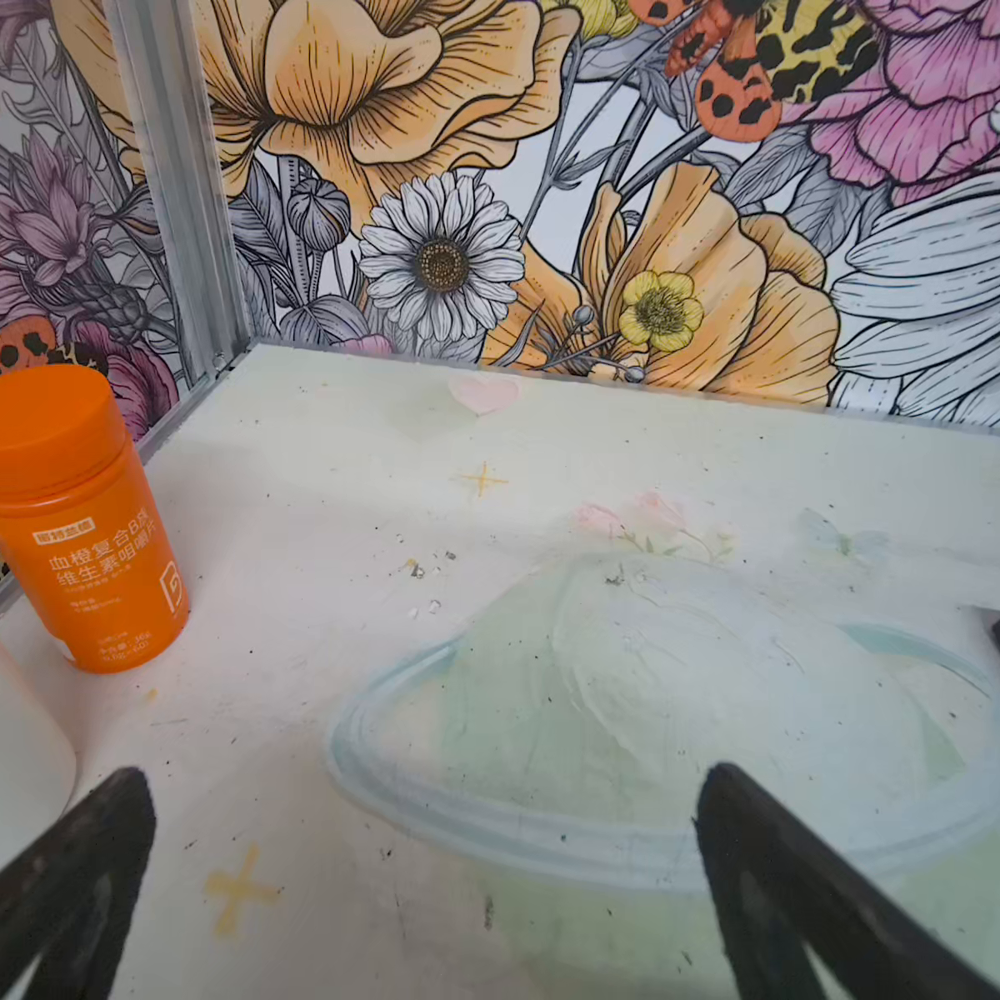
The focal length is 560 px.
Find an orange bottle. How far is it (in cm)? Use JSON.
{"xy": [34, 439], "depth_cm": 17.2}
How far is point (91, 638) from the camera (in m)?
0.220
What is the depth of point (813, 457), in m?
0.356
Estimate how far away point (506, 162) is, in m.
0.389
